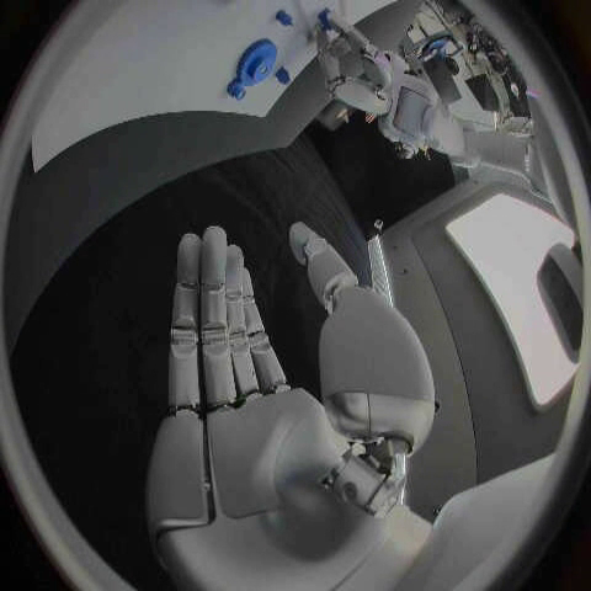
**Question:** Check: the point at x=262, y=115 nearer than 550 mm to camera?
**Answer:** Yes.

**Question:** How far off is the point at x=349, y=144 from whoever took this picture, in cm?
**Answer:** Approx. 175.8 cm.

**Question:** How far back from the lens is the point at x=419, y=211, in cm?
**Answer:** Approx. 194.9 cm.

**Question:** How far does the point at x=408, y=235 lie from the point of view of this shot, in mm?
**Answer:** Approx. 1967 mm.

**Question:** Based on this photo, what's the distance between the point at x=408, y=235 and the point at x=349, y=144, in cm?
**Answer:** Approx. 129.8 cm.

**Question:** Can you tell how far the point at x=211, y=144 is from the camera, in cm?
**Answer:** Approx. 24.1 cm.

